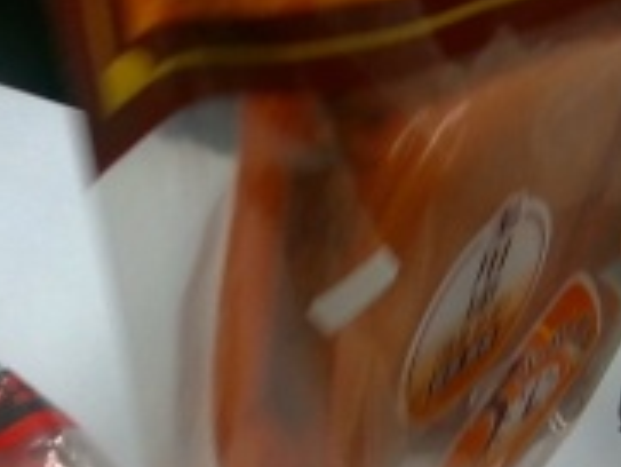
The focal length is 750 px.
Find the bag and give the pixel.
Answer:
(454, 286)

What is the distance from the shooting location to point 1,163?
461mm

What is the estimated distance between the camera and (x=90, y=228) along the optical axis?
41.9cm

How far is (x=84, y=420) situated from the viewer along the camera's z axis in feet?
0.95

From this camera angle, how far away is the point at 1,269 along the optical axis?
366 millimetres
